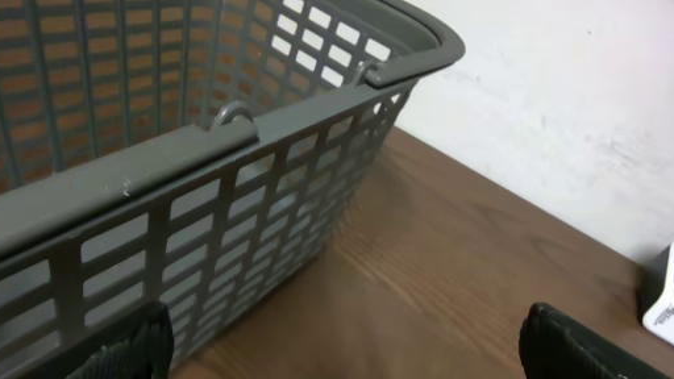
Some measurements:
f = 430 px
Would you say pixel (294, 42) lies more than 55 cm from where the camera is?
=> No.
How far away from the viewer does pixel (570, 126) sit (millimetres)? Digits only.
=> 635
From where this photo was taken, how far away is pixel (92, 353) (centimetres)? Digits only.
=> 7.2
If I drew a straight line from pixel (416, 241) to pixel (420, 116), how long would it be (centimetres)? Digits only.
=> 28.5
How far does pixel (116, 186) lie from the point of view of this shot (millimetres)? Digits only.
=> 119
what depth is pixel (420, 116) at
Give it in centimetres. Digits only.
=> 75.9
